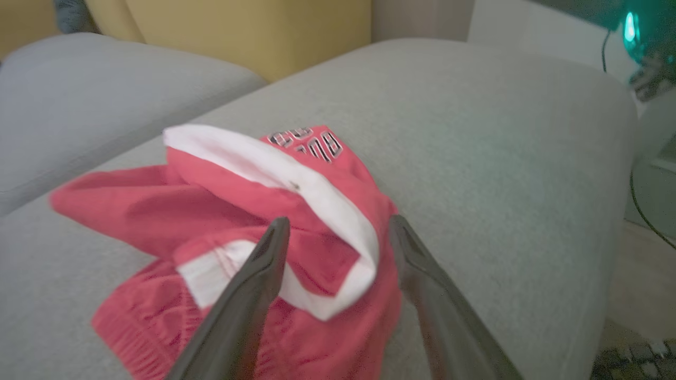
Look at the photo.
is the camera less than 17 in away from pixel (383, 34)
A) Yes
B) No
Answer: B)
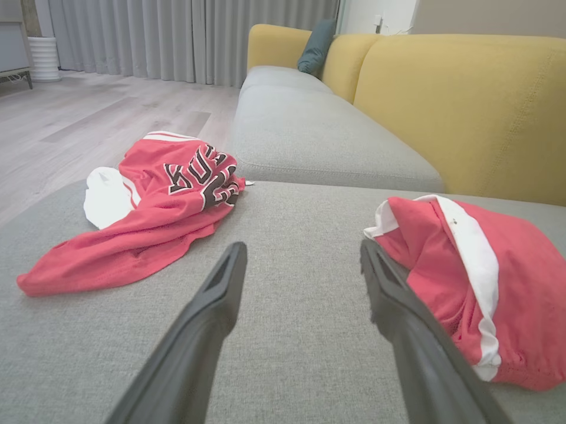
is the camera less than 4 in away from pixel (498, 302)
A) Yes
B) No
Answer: B)
